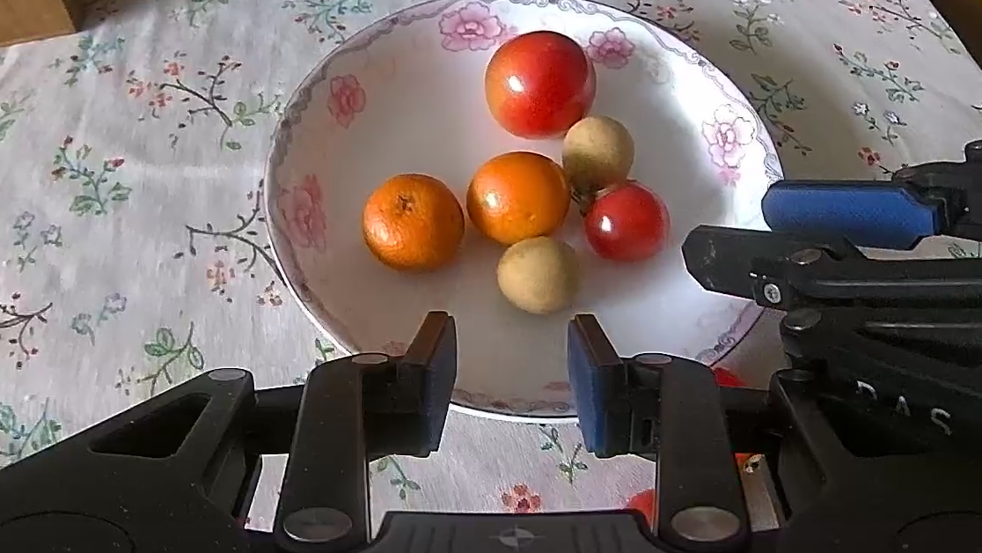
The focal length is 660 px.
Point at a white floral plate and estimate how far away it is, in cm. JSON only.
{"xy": [395, 130], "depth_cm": 26.0}
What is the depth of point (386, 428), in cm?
10.3
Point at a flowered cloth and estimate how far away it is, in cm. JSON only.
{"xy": [78, 157], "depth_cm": 24.9}
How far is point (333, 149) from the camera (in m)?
0.242
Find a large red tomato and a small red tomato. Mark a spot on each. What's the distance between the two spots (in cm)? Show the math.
Large red tomato: at (540, 84), depth ≈ 24.3 cm
Small red tomato: at (626, 220), depth ≈ 22.2 cm
Gap in the image plane ≈ 5.7 cm
Depth gap = 24.3 − 22.2 = 2.1 cm
Total distance = √(gap in the image plane² + depth gap²) = √(5.7² + 2.1²) = 6.1 cm
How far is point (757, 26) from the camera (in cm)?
33.3
